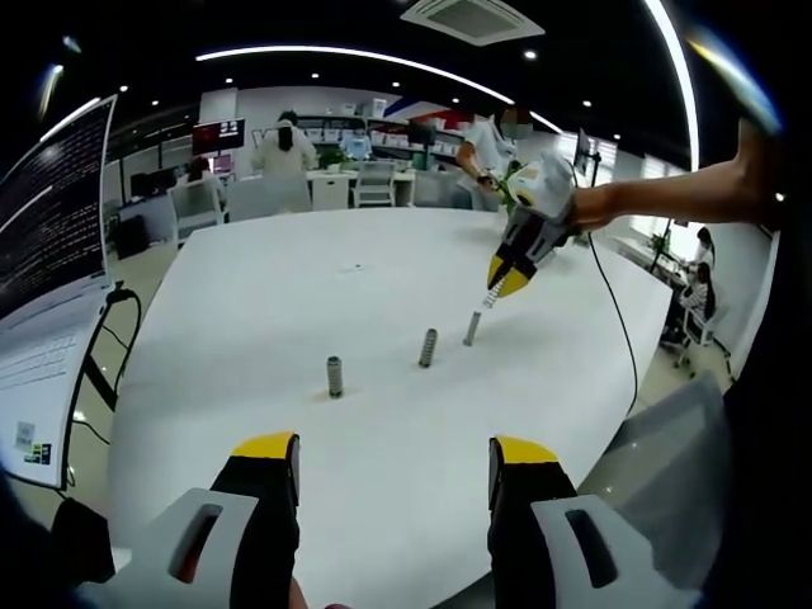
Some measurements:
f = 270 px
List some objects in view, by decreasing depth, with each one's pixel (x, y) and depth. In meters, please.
- green plant: [331, 155], 3.086 m
- white office chair: [374, 187], 2.892 m
- white cabinet: [329, 193], 2.718 m
- computer monitor: [222, 164], 2.279 m
- computer monitor: [213, 137], 1.995 m
- white office chair: [196, 204], 1.723 m
- computer monitor: [581, 156], 1.481 m

